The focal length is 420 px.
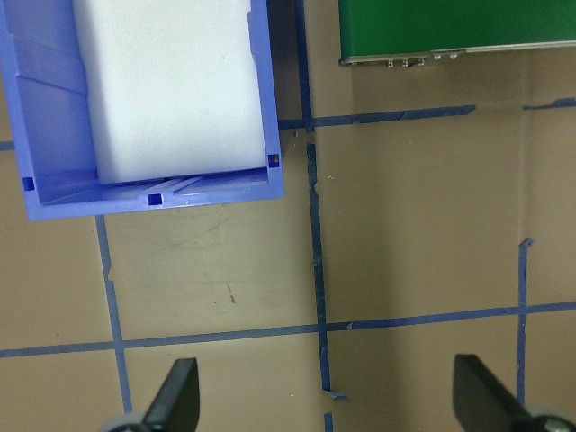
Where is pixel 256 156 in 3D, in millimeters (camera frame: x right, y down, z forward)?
(-36, -61, 424)

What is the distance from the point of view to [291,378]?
1.650 ft

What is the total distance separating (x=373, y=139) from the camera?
1.488 feet

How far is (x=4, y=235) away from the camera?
46.7 centimetres

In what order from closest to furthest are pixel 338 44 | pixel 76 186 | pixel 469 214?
pixel 76 186, pixel 338 44, pixel 469 214

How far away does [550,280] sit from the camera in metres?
0.485

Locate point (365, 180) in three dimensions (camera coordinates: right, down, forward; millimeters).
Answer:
(82, -40, 462)

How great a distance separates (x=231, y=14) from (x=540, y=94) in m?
0.335

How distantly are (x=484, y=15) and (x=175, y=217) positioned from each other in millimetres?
364

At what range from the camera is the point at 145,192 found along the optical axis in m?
0.334

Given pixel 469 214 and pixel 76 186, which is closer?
pixel 76 186

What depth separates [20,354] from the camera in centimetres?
49.3

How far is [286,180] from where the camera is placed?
1.510 ft

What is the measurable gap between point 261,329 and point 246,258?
8.8cm

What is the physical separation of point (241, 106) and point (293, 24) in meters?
0.105

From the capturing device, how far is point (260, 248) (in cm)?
47.4

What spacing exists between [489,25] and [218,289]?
38.1cm

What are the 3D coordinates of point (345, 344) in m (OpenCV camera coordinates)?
(0.064, 0.152, 0.496)

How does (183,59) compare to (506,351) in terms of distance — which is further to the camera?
(506,351)

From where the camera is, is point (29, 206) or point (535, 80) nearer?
point (29, 206)

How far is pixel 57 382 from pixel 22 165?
30.9 cm

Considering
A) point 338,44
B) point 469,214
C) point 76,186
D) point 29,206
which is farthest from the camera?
point 469,214

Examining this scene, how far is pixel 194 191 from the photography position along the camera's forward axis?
13.32 inches
